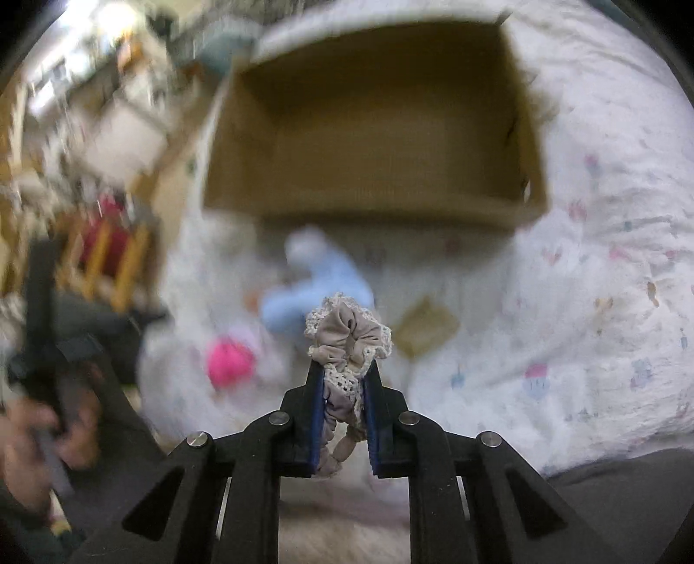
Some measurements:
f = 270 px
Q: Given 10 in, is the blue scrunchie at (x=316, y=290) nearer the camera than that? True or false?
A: true
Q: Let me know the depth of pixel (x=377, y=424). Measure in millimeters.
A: 75 mm
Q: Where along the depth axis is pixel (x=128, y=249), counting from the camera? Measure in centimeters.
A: 117.2 cm
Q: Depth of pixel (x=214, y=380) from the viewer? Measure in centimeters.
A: 22.5 cm
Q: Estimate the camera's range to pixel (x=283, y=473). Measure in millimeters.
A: 63 mm
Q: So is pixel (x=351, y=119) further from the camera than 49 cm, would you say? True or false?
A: false
